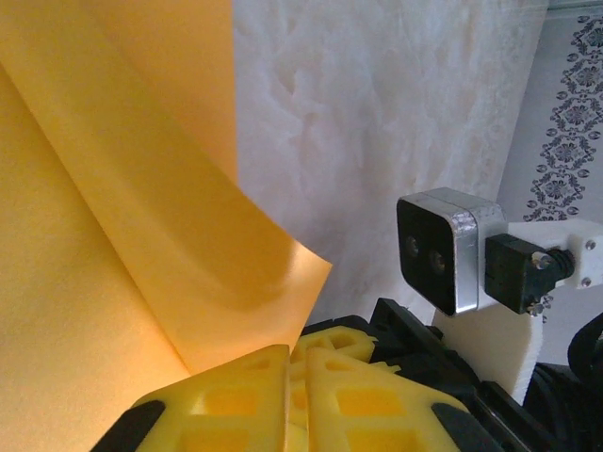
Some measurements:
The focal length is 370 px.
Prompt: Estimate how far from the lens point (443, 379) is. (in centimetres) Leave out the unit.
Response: 13.4

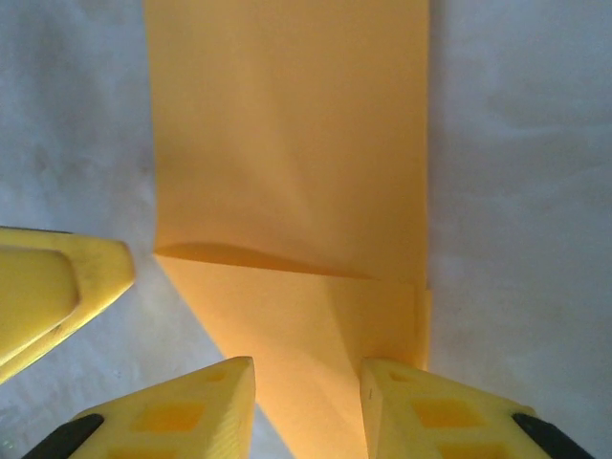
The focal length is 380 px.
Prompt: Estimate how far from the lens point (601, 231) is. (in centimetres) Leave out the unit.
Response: 6.9

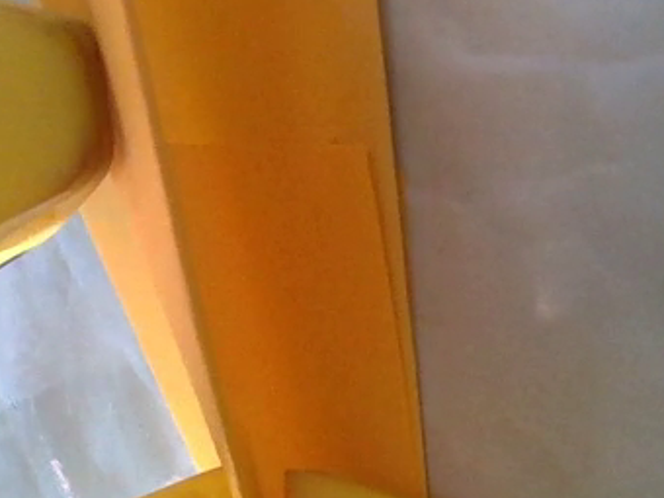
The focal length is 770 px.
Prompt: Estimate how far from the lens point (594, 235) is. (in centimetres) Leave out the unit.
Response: 6.3

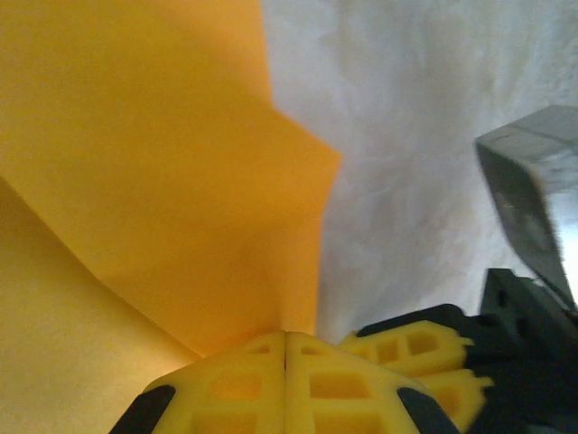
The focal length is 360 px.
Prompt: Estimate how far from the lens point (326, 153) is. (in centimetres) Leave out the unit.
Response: 11.0

